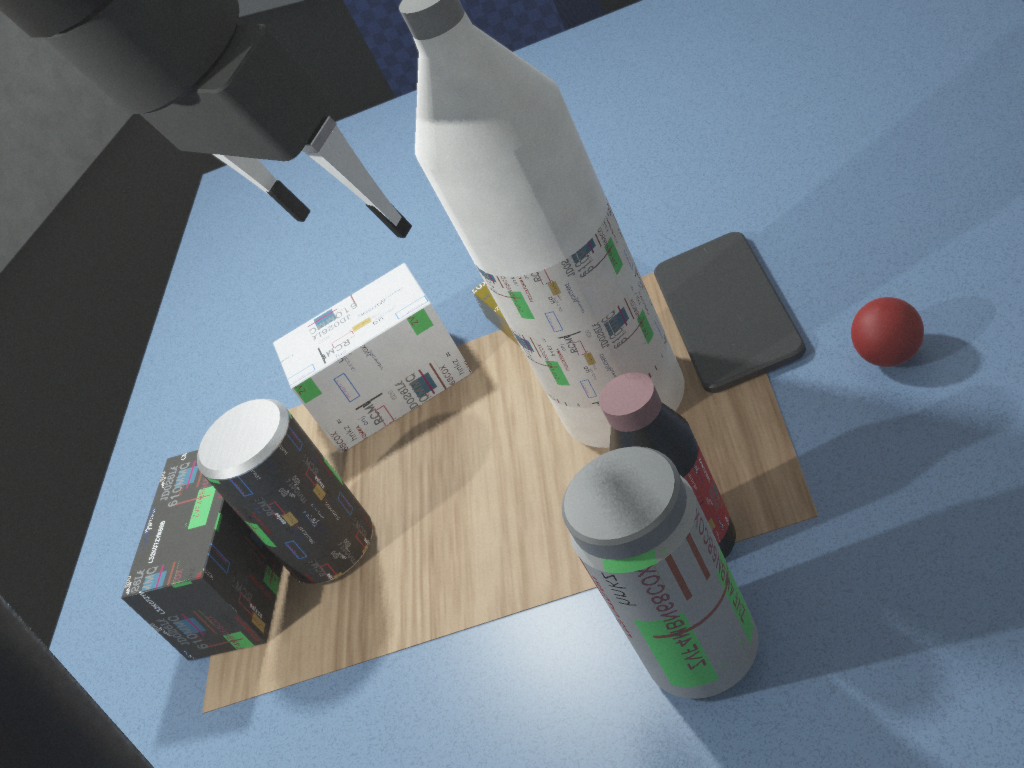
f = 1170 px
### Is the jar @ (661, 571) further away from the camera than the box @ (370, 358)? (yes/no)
no

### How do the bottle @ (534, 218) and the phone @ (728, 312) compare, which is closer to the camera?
Closer: the bottle

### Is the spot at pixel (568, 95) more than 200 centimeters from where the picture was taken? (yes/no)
no

